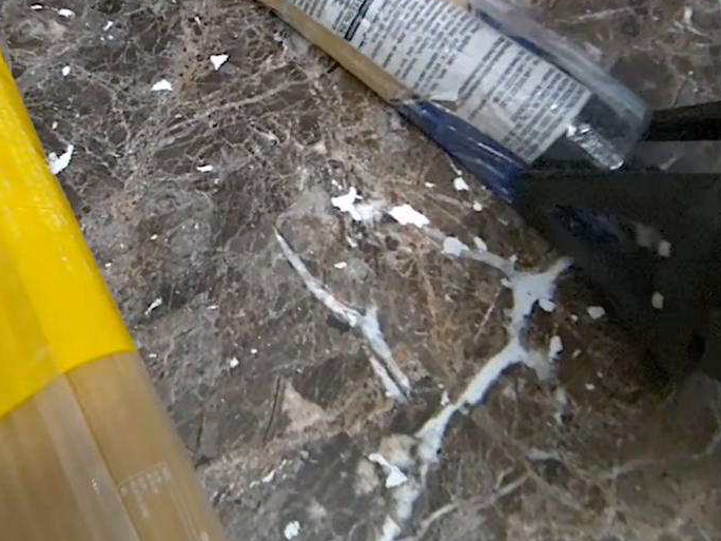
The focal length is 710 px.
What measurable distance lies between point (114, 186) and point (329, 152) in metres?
0.090

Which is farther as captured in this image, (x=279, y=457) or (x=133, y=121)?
(x=133, y=121)

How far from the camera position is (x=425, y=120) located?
0.306m

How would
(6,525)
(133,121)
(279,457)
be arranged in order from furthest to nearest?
(133,121)
(279,457)
(6,525)

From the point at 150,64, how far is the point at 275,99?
0.182 ft

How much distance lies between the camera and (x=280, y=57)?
308 millimetres

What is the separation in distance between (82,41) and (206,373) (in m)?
0.142

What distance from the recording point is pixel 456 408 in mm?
278

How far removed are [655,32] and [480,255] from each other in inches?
6.21

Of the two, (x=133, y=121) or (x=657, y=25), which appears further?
(x=657, y=25)

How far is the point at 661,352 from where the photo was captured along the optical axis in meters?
0.291

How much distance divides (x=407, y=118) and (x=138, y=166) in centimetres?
11.5

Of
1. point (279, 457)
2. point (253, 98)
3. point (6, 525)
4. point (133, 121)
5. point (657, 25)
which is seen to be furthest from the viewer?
point (657, 25)

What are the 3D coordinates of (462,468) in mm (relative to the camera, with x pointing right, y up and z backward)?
(30, -61, -271)

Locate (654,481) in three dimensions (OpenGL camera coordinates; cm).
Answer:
(9.5, -6.5, -29.3)

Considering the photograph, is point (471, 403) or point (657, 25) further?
point (657, 25)

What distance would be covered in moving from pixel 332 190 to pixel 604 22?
0.170 meters

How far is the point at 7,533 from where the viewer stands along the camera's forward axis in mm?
185

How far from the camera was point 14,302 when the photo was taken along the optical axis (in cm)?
20.3

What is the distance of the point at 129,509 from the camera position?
0.193m

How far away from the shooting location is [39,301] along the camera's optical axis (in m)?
0.204

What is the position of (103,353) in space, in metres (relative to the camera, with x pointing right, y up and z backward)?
(-0.077, -0.024, -0.206)

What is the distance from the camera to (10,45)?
0.871 ft
